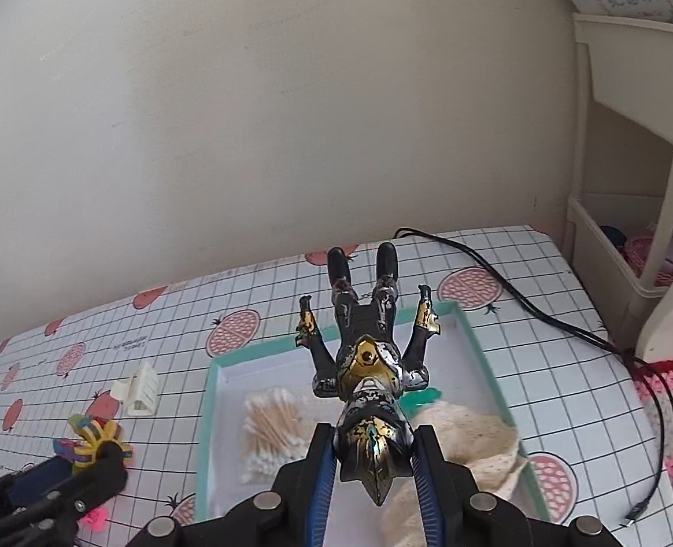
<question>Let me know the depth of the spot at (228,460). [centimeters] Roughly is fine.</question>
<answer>26 cm</answer>
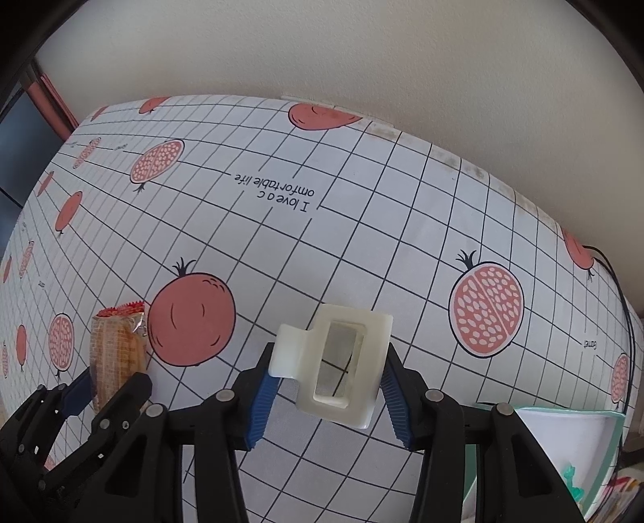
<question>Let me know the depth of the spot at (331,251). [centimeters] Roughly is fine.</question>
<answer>16 cm</answer>
